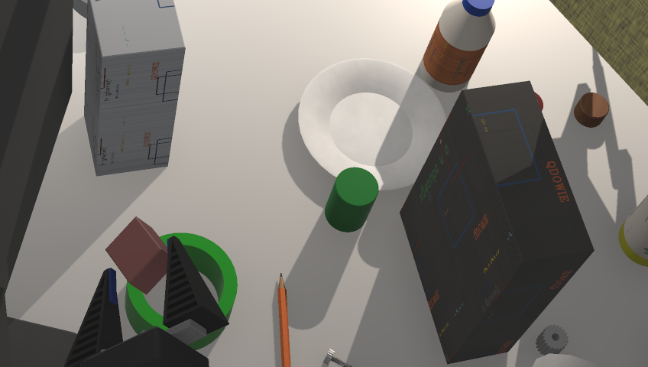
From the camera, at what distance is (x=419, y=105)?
137.0 centimetres

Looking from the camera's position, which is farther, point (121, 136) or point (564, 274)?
point (121, 136)

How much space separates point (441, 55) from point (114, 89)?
37.4cm

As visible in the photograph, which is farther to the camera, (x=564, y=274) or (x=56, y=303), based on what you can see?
(x=56, y=303)

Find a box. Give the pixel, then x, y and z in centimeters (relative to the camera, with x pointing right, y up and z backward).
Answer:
[493,222], at (14.2, -3.2, -108.9)

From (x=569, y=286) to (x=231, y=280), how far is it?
0.35 m

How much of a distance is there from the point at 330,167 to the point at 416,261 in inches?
5.04

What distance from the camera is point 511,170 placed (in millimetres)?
1082

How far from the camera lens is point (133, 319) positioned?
3.911 feet

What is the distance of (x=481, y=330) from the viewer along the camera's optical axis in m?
1.18

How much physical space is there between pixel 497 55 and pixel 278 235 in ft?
1.12

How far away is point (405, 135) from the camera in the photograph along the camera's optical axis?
1.36 meters

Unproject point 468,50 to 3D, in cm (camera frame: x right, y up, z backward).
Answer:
(14.7, 13.6, -132.7)

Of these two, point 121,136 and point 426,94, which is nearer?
point 121,136

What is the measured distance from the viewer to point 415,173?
1325 millimetres

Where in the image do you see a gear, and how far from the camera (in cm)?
[552, 340], 125.6 cm

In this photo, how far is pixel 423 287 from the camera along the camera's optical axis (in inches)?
50.41

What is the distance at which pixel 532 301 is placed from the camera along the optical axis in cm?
114.0

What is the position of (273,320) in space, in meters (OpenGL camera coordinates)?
(-0.048, -0.131, -1.239)
